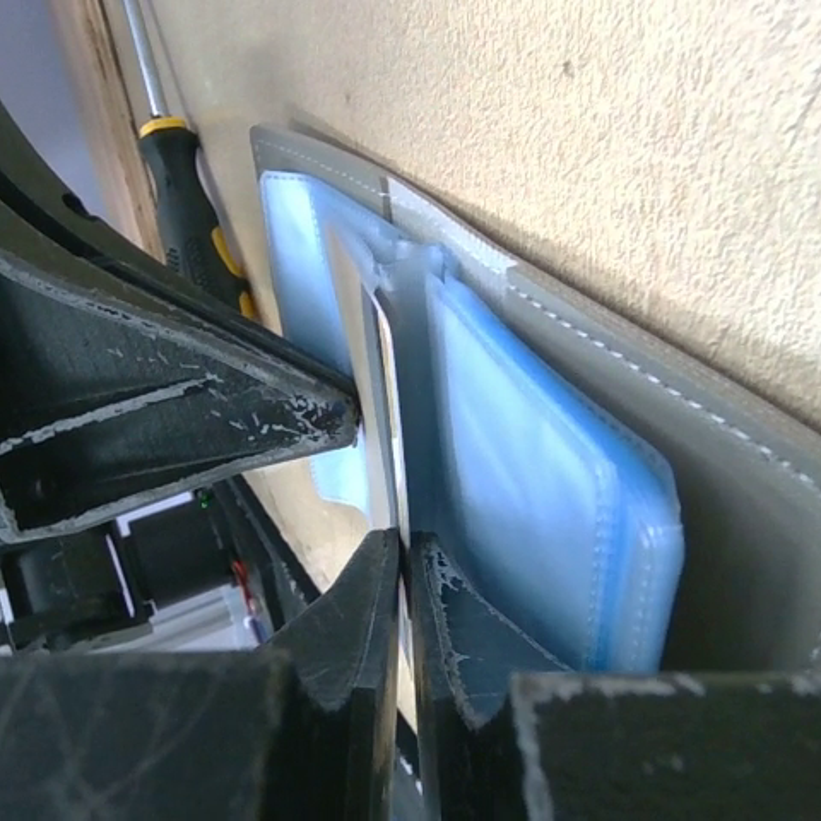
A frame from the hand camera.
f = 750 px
Going by the picture, should the screwdriver located at (199, 257) be shifted left or right to make it less off-centre? Right
In a horizontally flipped, selfie-style version of this photo, is the card holder located at (804, 525) on the right or left? Left
